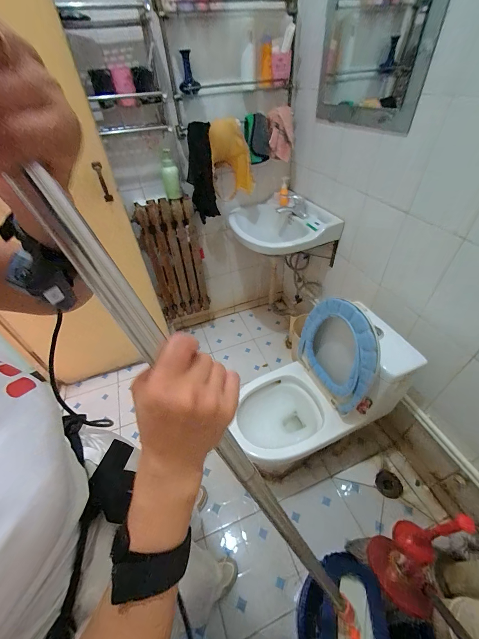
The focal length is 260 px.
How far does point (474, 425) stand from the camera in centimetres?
91.1

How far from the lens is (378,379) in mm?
850

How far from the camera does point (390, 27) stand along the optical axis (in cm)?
106.4

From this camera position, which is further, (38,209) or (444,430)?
(444,430)

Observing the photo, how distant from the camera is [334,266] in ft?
4.357

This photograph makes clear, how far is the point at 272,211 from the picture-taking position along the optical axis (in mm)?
1440

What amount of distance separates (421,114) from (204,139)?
0.825 metres

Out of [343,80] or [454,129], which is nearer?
[454,129]

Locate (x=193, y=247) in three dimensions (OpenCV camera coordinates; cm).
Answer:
(-25.1, -39.6, 143.6)

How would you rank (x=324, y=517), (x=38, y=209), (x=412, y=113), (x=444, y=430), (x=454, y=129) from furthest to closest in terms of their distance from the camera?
(x=324, y=517), (x=444, y=430), (x=412, y=113), (x=454, y=129), (x=38, y=209)

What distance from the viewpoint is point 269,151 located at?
4.148 ft

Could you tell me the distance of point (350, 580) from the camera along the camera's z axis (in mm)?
655

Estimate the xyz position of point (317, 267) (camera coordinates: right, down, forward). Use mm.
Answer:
(423, -281, 1411)

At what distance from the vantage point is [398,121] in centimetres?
84.4

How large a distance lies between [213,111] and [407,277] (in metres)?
1.051

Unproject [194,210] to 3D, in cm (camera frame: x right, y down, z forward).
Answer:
(-23.0, -55.9, 133.6)

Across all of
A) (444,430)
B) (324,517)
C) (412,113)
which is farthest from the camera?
(324,517)

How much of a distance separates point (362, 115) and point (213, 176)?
66.4 cm

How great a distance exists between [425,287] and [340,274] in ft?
1.302

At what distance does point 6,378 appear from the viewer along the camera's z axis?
8.63 inches

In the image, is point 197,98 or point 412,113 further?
point 197,98

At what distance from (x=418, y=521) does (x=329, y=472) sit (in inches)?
14.34

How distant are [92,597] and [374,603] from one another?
738 mm
